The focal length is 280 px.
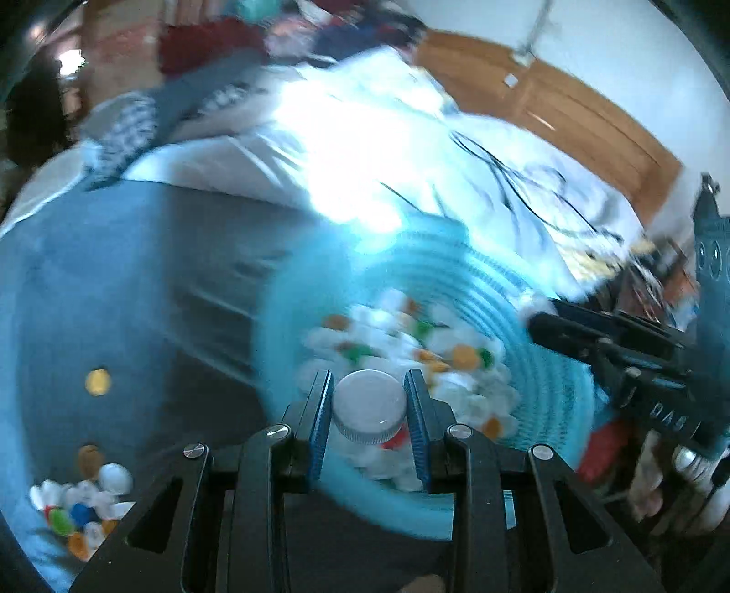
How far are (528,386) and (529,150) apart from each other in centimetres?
74.7

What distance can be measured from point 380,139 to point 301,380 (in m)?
0.51

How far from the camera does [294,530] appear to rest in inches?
7.16

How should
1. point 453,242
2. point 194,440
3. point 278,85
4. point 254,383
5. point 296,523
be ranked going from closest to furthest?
1. point 296,523
2. point 194,440
3. point 254,383
4. point 453,242
5. point 278,85

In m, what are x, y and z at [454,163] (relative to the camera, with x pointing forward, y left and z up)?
(0.497, -0.181, 0.297)

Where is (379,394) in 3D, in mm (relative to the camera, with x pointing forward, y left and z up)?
(109, -5, -35)

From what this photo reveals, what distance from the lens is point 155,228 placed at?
14.18 inches

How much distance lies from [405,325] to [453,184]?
0.928 ft

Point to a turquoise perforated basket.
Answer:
(548,365)

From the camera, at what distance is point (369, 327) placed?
32.3cm

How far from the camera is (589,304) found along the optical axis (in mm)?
517

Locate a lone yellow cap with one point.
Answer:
(97,382)

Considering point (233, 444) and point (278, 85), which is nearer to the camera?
point (233, 444)

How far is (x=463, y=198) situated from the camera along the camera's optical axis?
44.8cm

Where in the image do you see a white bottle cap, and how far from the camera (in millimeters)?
[370, 411], 105 millimeters

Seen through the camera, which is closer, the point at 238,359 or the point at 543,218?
the point at 238,359

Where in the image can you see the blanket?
(114, 274)

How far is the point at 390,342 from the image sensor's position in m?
0.31

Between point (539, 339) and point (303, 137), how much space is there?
1.973 ft

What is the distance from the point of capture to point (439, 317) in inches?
14.68

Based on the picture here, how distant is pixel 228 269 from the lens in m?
0.35
